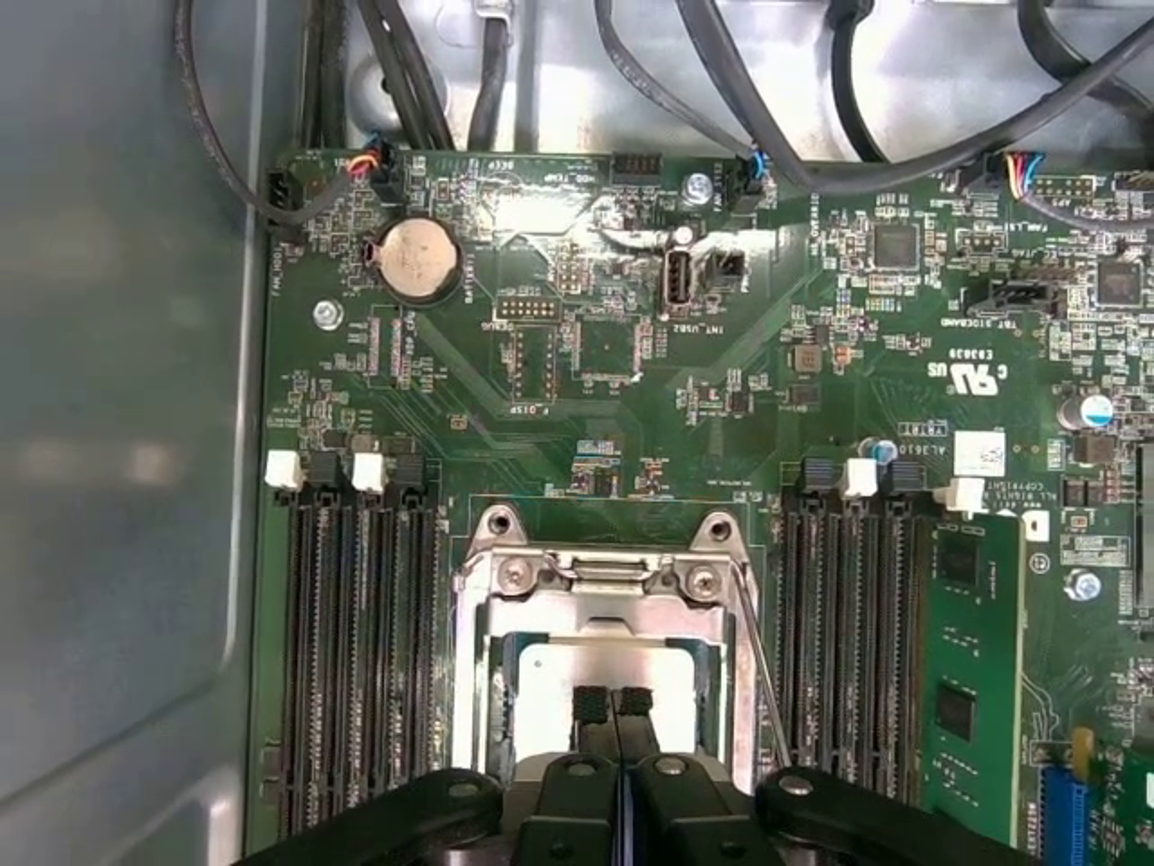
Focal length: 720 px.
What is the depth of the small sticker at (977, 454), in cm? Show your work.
Actual size ≈ 1.3 cm
Opposite edges: (954, 454), (1005, 454)
Size in pixels = 1005 - 954 = 51 px
Distance = focal length × actual size / size in pixels = 720 × 1.3 / 51 = 18.4 cm
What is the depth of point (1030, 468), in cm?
18.1
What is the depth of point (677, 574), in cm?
17.5
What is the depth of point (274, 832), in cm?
17.9
